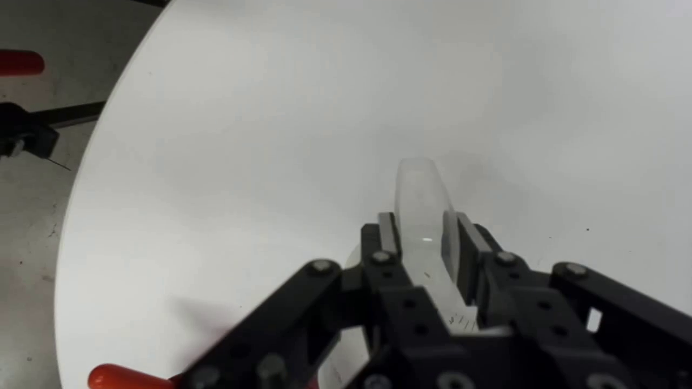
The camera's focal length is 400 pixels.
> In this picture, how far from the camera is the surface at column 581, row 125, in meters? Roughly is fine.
~0.24 m
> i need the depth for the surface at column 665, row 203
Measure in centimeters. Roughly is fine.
~26 cm
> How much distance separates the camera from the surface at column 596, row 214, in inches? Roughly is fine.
~10 in
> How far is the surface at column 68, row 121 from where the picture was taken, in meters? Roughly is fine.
~0.32 m
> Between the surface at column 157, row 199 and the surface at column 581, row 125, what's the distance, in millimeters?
~280 mm
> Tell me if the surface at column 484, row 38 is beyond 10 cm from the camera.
Yes
